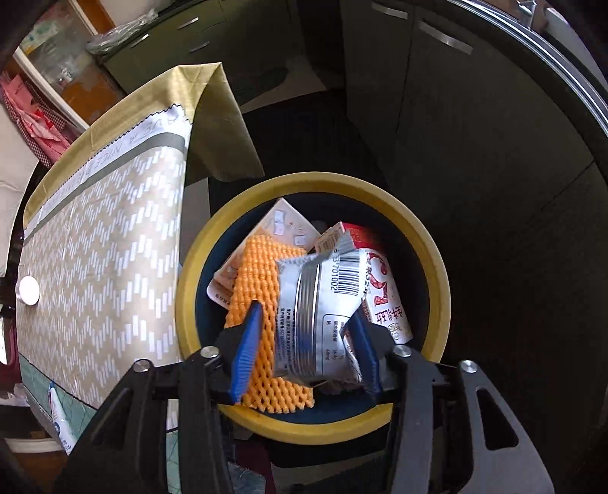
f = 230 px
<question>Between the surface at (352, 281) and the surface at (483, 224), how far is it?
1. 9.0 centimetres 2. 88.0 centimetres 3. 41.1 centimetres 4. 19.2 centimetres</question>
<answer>3</answer>
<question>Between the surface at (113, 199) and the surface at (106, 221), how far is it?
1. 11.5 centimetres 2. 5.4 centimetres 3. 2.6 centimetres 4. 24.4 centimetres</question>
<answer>3</answer>
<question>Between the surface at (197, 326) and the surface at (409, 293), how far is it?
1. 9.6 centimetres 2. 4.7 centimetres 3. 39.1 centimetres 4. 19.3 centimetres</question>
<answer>4</answer>
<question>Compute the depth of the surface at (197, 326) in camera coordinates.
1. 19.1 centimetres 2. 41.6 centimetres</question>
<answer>1</answer>
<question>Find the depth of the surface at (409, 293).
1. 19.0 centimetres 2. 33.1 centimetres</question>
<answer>1</answer>
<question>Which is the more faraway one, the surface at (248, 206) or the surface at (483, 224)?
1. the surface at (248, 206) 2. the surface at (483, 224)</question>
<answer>2</answer>
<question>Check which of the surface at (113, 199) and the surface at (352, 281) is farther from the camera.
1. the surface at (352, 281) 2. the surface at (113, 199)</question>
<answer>2</answer>
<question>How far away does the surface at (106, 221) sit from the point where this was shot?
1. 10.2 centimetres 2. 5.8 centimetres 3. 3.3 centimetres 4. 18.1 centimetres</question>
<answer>4</answer>
